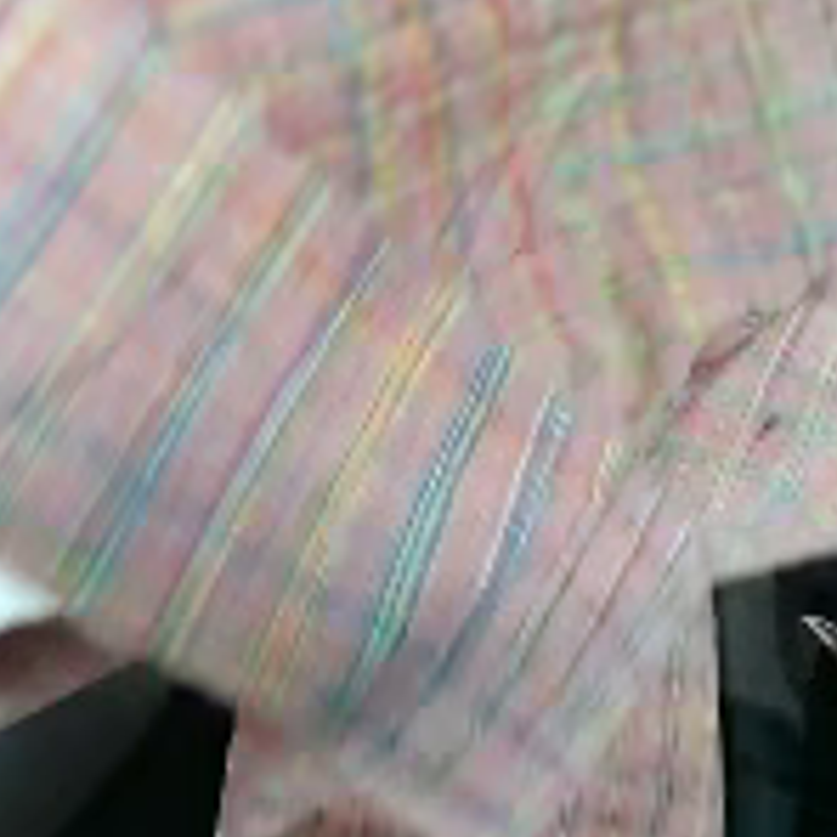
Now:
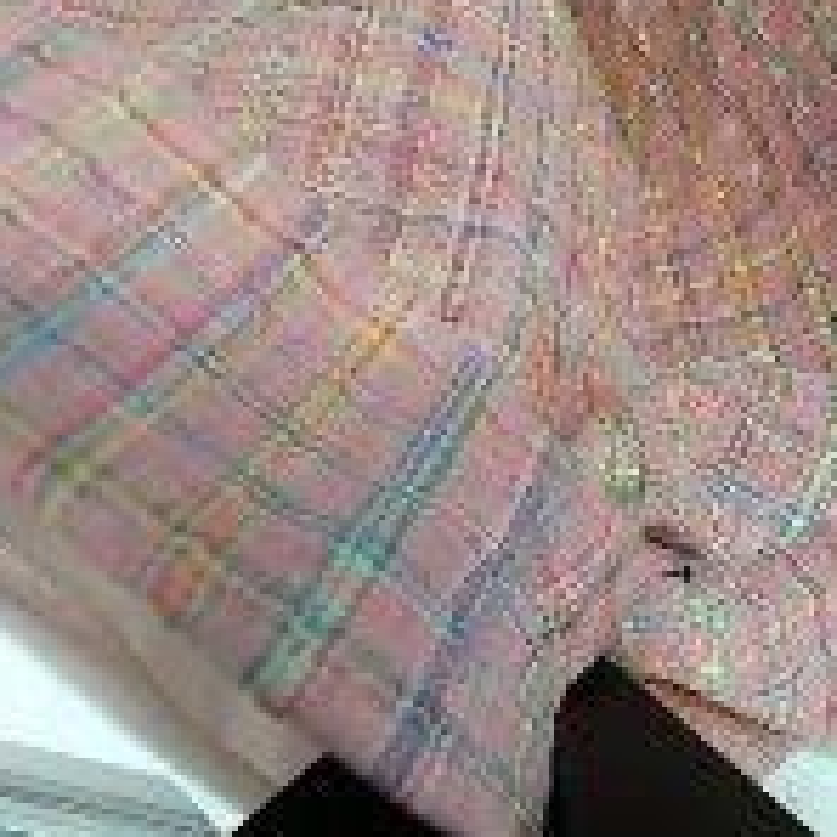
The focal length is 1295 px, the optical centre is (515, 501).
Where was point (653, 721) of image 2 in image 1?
on the gripper
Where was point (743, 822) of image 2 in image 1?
on the gripper
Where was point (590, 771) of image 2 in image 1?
on the gripper
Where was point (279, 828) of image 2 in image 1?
on the gripper
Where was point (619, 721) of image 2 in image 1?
on the gripper
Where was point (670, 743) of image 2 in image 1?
on the gripper
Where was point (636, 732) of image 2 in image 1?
on the gripper
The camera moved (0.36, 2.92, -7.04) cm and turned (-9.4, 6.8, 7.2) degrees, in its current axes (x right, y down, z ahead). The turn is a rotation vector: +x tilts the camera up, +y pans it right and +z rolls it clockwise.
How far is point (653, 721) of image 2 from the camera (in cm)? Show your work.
Match in image 1: it moves with the camera, so can't triangulate
Depth ≈ 12.5 cm
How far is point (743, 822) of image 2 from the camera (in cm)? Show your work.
Match in image 1: it moves with the camera, so can't triangulate
Depth ≈ 10.4 cm
